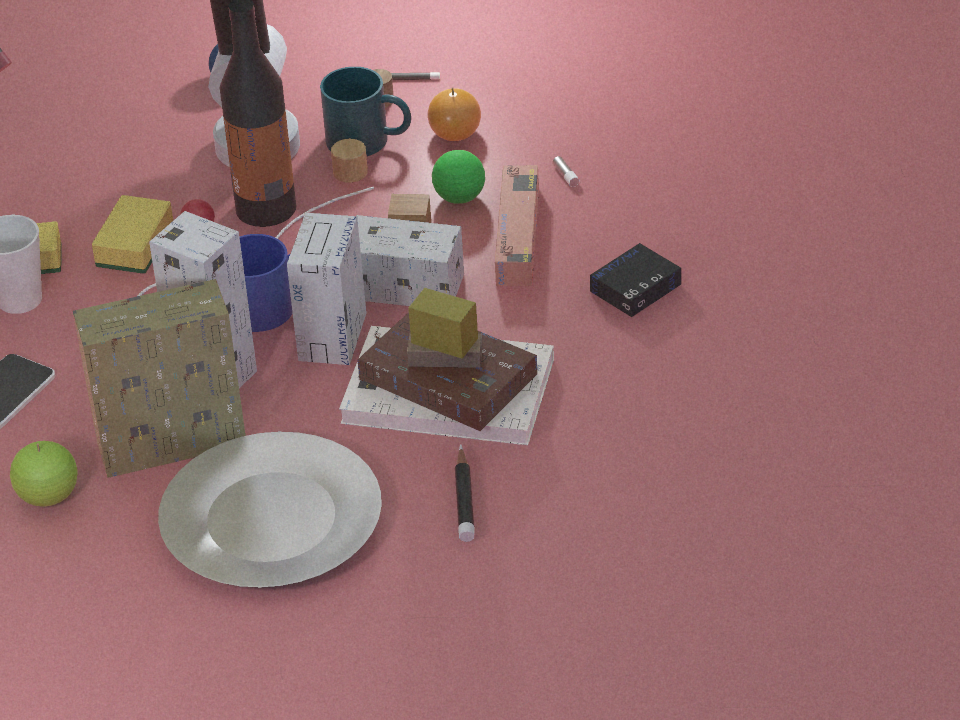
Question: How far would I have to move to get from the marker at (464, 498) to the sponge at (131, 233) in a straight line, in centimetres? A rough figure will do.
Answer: 62

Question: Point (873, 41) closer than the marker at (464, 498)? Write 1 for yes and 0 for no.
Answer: 0

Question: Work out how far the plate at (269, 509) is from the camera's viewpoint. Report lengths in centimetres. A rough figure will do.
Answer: 299

